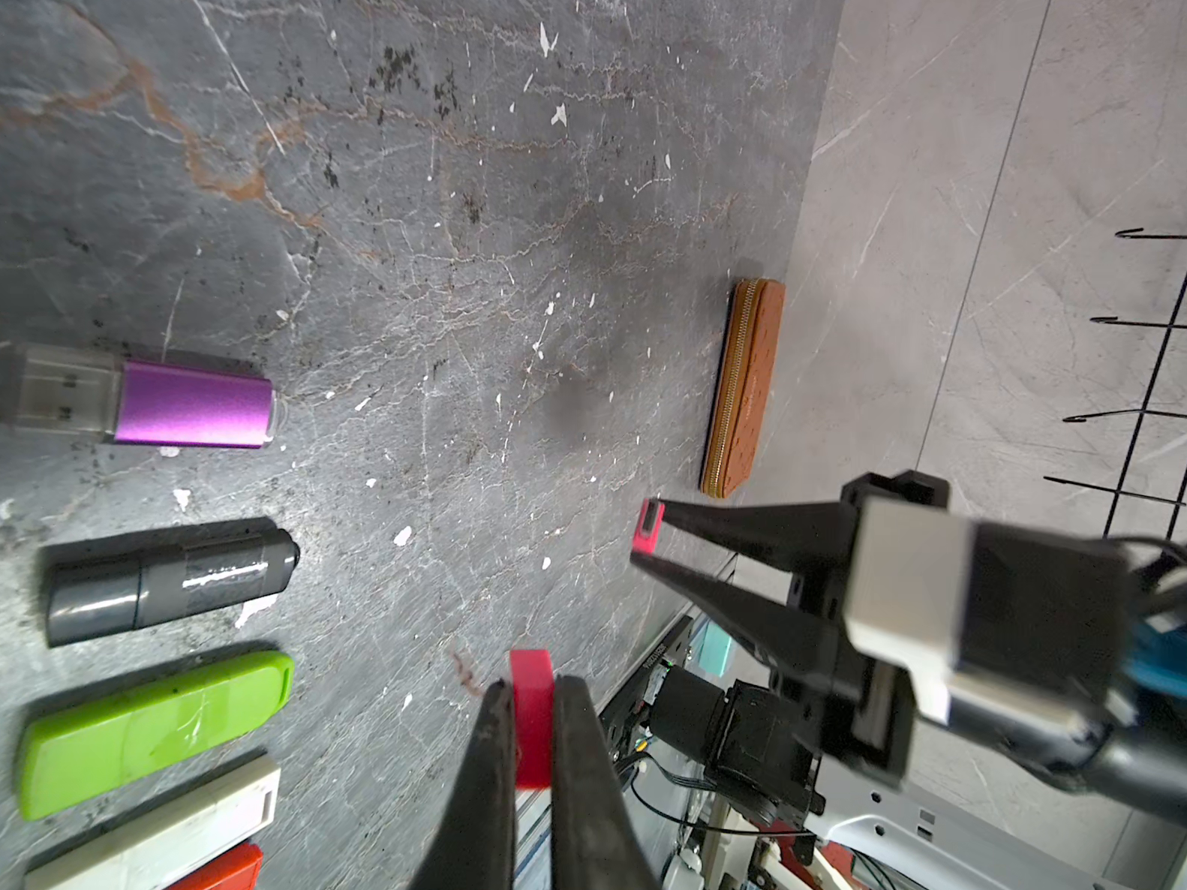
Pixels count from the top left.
Operator: Approaching the pink usb drive to sweep it apart from the brown zip wallet: come at it from the right or left, in camera terms?
Robot: right
Operator: Is the list [the brown zip wallet, the pink usb drive] already sorted by image x from largest to smallest, with x growing rightward?
Robot: yes
